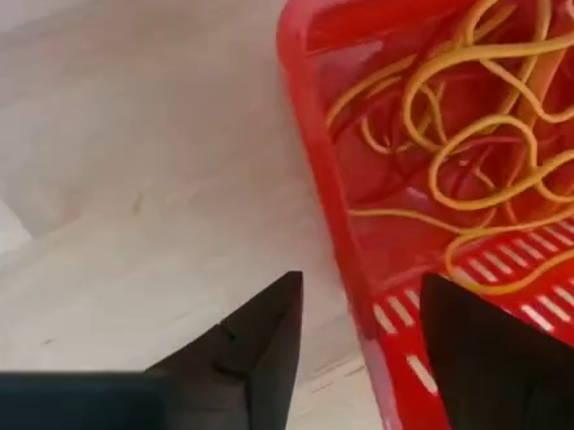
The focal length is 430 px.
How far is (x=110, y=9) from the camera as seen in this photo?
0.353 ft

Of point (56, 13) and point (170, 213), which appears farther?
point (170, 213)

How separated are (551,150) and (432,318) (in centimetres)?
9.0

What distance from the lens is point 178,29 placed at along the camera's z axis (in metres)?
0.11

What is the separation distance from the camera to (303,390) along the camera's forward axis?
0.17m

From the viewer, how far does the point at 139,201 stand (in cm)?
12.5

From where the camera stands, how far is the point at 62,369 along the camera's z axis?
0.448 feet

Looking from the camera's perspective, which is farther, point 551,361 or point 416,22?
point 416,22

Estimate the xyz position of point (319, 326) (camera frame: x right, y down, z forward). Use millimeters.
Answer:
(13, 42, 159)

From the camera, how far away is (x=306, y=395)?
0.554 feet

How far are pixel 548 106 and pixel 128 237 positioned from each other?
0.460ft

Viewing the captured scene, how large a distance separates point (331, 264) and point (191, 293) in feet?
0.16

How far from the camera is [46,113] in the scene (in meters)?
0.11

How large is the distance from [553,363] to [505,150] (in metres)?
0.09

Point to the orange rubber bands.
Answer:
[504,161]

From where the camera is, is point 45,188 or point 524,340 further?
point 45,188

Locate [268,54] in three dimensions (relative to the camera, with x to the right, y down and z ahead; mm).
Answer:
(-5, -45, 120)

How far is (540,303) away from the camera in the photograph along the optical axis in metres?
0.13
